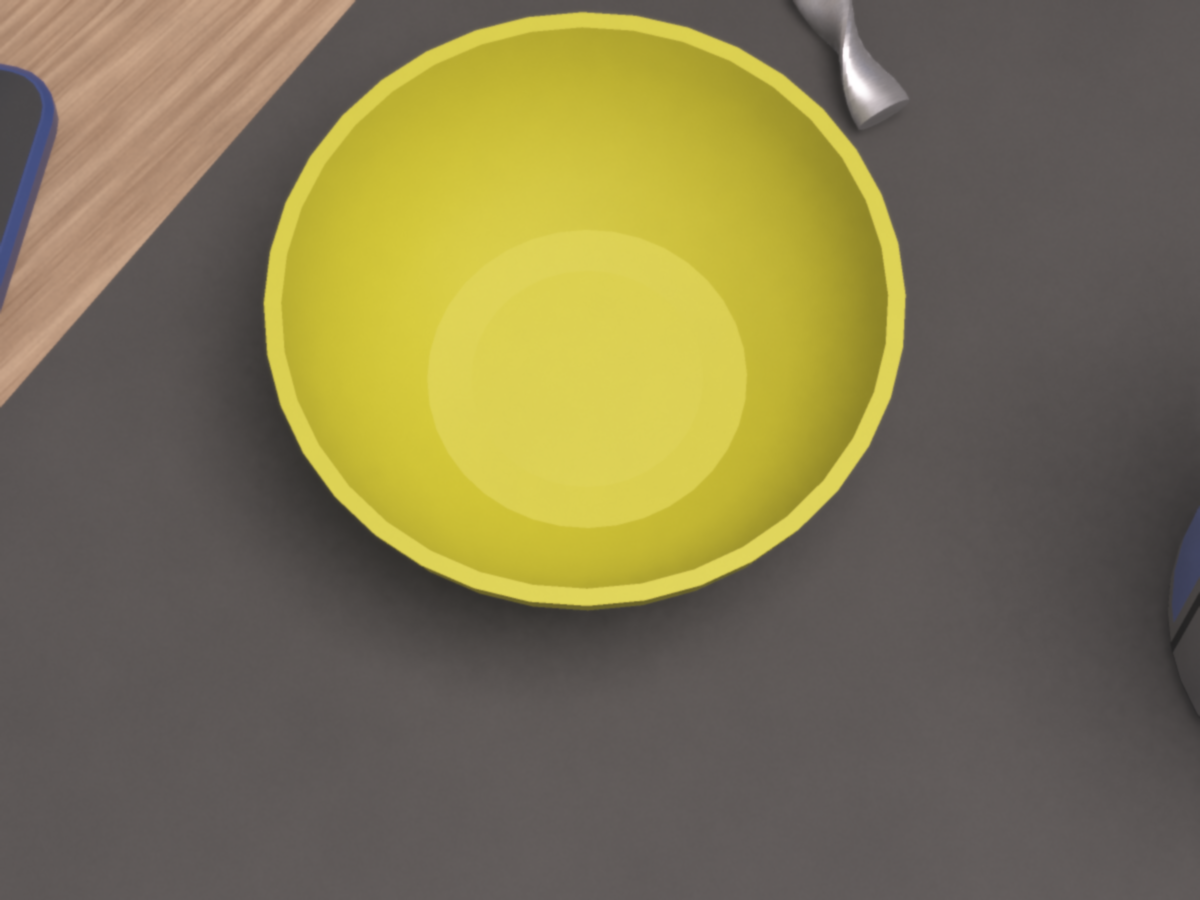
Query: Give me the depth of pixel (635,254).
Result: roughly 60.4 centimeters
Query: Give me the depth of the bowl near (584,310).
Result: roughly 60.1 centimeters
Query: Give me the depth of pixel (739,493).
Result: roughly 58.0 centimeters
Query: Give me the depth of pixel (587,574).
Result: roughly 57.0 centimeters
